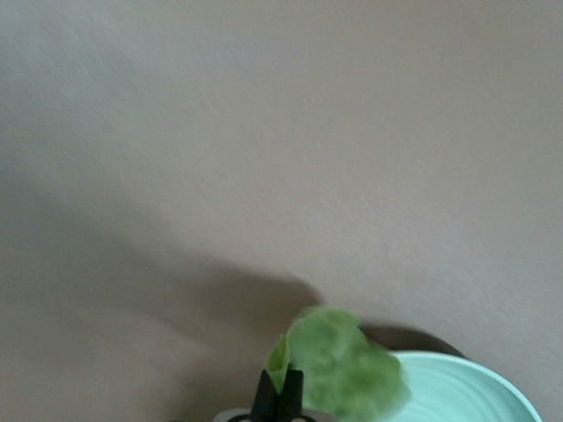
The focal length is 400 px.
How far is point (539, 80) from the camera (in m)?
0.213
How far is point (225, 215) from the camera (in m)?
0.193
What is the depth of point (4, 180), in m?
0.173
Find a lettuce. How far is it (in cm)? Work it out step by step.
Pixel: (340, 364)
Edges: (289, 326), (381, 418)
Size in the image = √((381 − 289)² + (418 − 326)²) = 130 px
True size ≈ 6.0 cm
Distance = focal length × true size ÷ size in the image = 400 × 6.0 ÷ 130 = 18.5 cm
